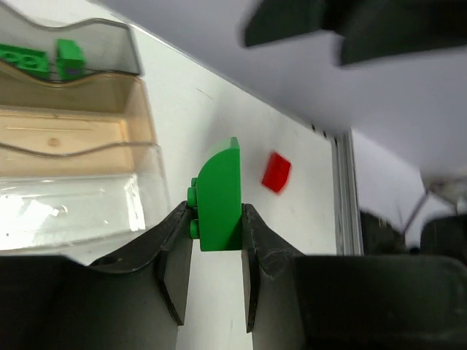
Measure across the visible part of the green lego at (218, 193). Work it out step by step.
Actual size ≈ 2.5 cm
Endpoints: (187, 195), (240, 193)
Size in the image = √((240 - 187)² + (195 - 193)²) = 53 px
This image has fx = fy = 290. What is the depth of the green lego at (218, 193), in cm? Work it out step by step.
Distance = focal length · actual size / size in the image = 290 · 2.5 / 53 = 13.7 cm
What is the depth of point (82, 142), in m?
0.300
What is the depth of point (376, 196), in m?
0.524
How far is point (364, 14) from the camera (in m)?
0.118
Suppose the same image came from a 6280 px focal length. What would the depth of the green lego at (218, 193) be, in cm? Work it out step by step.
Distance = focal length · actual size / size in the image = 6280 · 2.5 / 53 = 296.2 cm
